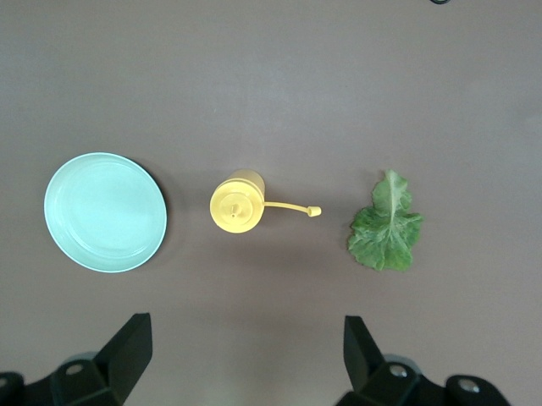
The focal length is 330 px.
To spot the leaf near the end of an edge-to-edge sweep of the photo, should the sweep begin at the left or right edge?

Left.

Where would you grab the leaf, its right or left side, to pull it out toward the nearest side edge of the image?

Right.

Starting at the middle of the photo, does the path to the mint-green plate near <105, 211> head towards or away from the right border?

Away from.

